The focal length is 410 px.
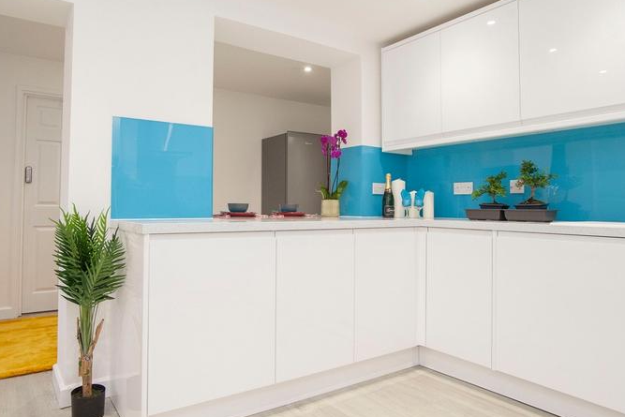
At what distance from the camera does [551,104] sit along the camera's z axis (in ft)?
8.07

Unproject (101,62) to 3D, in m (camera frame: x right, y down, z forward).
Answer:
(-1.16, -0.80, 2.16)

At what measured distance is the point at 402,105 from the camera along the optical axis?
324 cm

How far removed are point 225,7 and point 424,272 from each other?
212 centimetres

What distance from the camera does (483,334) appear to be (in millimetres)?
2404

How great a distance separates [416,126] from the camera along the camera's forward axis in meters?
3.16

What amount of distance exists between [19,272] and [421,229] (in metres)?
3.75

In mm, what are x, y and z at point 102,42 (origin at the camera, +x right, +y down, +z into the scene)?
(-1162, -914, 2169)

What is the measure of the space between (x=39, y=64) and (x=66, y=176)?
2566 millimetres

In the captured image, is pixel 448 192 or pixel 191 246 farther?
pixel 448 192

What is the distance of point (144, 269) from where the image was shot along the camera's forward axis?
1626 mm

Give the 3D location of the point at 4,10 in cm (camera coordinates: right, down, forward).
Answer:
(-174, -112, 217)

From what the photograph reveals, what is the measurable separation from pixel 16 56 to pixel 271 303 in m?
3.72

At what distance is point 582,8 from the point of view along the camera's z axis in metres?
2.33

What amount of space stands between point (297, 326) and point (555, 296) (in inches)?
49.7

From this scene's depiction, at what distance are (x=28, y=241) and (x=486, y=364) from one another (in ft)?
13.4

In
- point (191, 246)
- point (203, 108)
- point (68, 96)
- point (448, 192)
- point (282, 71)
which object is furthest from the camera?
point (282, 71)

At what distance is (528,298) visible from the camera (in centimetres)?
222

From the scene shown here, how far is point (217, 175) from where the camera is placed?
5004 millimetres

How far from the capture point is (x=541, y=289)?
85.7 inches

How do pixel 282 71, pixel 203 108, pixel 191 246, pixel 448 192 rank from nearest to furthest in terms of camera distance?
pixel 191 246, pixel 203 108, pixel 448 192, pixel 282 71

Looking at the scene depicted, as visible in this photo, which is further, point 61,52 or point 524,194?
point 61,52

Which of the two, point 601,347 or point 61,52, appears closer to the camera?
point 601,347
